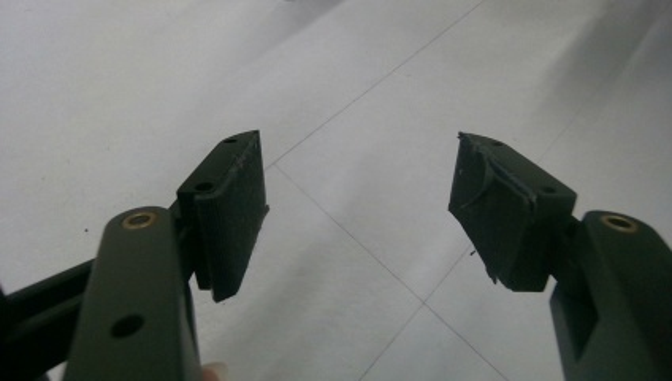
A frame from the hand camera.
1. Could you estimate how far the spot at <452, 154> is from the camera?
6.7 in.
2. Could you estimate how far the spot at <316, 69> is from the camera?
7.7 in.
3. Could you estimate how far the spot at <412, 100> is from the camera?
7.4 in.
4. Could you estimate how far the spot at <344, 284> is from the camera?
5.5 in.
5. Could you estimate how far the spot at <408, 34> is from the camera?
8.4 in.
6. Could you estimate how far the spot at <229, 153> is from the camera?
3.8 in.
